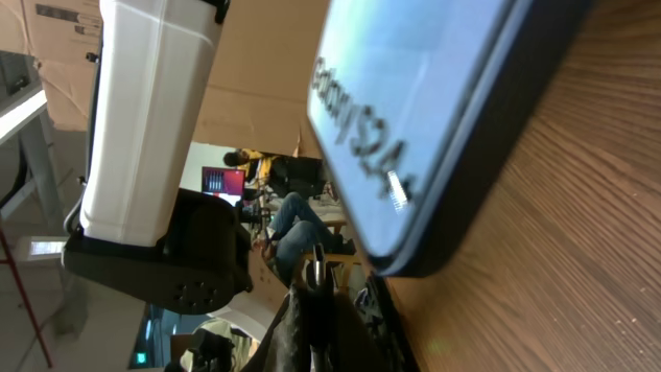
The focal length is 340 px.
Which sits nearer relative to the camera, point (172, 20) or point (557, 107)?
point (172, 20)

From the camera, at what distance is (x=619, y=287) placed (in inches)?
9.56

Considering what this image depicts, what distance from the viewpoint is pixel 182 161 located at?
0.912 feet

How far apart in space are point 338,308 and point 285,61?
0.77 metres

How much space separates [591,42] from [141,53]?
346 mm

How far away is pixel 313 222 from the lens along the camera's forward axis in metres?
2.08

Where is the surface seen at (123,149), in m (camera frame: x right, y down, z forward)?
(-0.156, -0.027, 0.253)

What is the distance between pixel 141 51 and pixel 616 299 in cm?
37.0

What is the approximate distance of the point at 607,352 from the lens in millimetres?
247

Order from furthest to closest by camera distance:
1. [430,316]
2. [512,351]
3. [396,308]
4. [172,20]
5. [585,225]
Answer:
[396,308] > [430,316] > [512,351] > [585,225] > [172,20]

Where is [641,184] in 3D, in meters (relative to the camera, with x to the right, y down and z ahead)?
(0.218, -0.001, 0.236)

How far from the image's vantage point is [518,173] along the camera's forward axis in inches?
13.28

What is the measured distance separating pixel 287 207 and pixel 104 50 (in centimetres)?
188.6

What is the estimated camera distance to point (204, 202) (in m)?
0.38

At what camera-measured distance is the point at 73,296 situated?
4085 mm

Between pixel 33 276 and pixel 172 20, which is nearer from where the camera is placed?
pixel 172 20

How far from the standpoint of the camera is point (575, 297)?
271 mm

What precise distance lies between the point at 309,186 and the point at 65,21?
2.88 metres

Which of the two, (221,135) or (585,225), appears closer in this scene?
(585,225)

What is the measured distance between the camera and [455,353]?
0.40 metres

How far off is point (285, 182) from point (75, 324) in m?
3.09

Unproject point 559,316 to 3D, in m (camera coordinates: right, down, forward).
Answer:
(0.192, 0.109, 0.283)

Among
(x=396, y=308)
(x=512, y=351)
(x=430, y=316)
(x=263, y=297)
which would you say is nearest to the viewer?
(x=512, y=351)
